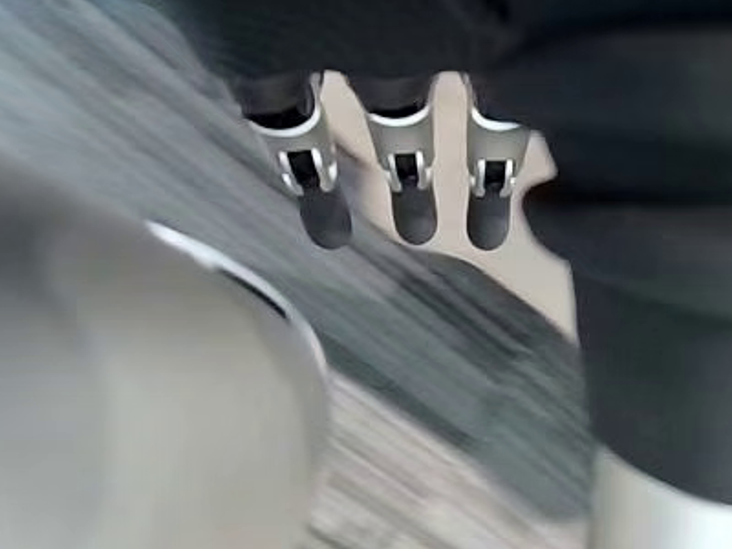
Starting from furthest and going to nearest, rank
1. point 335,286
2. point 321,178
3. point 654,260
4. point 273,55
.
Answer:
point 335,286 → point 321,178 → point 273,55 → point 654,260

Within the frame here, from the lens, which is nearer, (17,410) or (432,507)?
(17,410)

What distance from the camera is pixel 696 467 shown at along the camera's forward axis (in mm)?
65

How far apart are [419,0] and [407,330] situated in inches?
24.48

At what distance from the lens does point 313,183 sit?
153mm

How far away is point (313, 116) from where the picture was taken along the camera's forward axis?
0.133 meters

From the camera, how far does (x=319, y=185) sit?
154 millimetres

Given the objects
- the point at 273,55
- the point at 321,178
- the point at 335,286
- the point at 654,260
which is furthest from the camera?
the point at 335,286

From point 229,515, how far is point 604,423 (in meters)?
0.161

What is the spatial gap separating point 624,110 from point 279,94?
0.074 meters

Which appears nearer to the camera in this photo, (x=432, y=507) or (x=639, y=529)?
(x=639, y=529)

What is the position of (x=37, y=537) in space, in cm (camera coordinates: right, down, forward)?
(-8.2, 6.6, 15.1)

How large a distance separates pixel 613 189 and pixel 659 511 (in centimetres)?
4.5

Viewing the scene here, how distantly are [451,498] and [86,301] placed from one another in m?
0.597

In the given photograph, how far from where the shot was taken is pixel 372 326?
2.198 feet

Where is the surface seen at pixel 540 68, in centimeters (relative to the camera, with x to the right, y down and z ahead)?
(2.0, -2.3, 6.0)

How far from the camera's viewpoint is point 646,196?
0.059 metres

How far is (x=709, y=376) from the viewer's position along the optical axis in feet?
0.198

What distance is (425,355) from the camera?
0.682 m

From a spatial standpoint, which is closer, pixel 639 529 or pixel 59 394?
pixel 639 529

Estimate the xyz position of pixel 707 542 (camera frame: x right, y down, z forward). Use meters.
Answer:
(0.045, 0.036, 0.067)

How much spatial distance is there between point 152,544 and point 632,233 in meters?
0.171

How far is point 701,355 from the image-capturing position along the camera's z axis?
0.197ft
